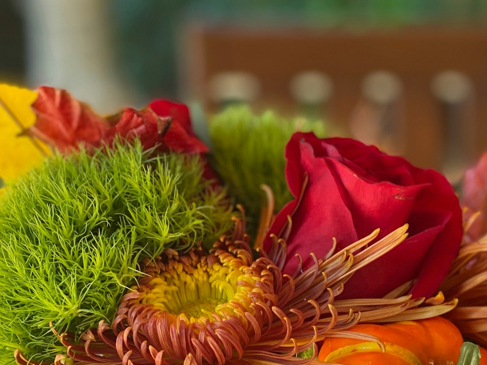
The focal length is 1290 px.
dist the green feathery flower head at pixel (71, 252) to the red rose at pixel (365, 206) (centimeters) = 9.1
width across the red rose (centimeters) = 5.8
